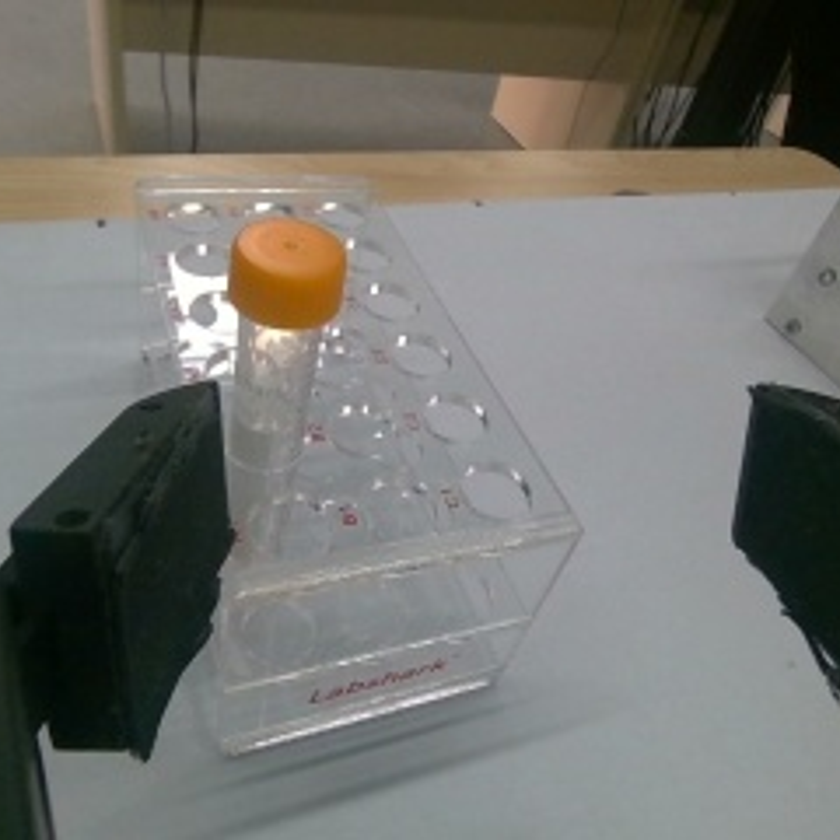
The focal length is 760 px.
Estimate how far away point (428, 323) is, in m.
0.218
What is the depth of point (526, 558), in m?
0.172
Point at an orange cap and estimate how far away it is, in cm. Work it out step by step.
Position in the image: (285, 253)
Endpoints: (229, 273), (344, 273)
Size in the image = 344 − 229 = 115 px
Real size ≈ 2.0 cm
Depth = focal length × real size / size in the image = 760 × 2.0 / 115 = 13.2 cm
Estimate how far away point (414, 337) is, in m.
0.212
